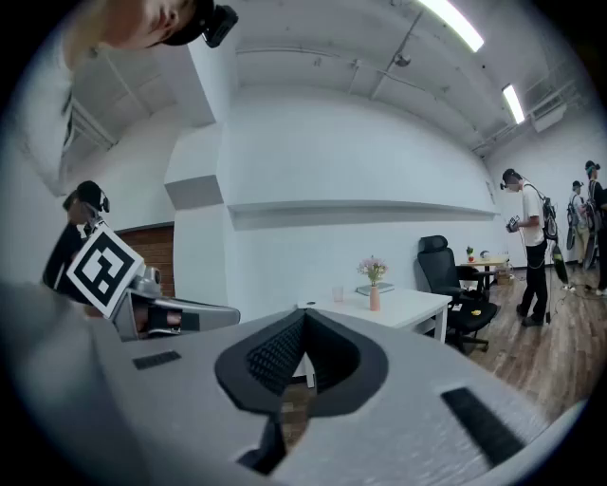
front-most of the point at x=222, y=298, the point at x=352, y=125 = the point at x=222, y=298
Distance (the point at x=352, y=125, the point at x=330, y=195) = 0.931 m
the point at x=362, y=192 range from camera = 1.093 m
